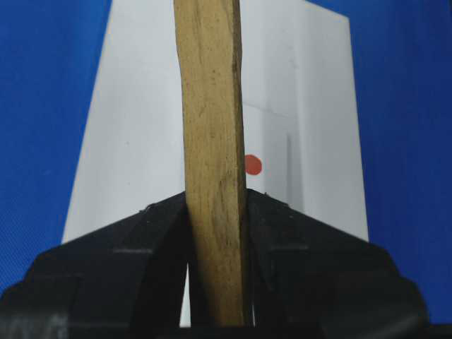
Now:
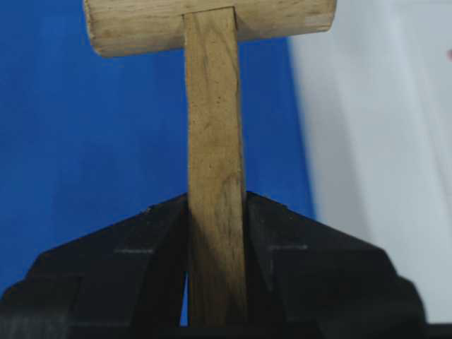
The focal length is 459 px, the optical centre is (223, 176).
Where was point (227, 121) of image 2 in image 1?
moved
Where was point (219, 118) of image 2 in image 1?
moved
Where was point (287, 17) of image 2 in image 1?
out of view
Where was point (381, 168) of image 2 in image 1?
hidden
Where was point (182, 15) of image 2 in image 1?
out of view
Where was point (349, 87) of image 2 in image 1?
[125, 158]
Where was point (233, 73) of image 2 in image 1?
moved
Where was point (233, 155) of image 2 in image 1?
moved
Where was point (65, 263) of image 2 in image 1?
on the gripper
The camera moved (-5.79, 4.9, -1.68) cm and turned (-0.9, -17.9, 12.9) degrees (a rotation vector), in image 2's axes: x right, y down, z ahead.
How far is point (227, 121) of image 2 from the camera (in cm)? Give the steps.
In image 1: it moved, so can't triangulate
Depth by eye ≈ 13.5 cm
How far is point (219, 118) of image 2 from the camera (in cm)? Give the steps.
In image 1: it moved, so can't triangulate
Depth by eye ≈ 13.5 cm
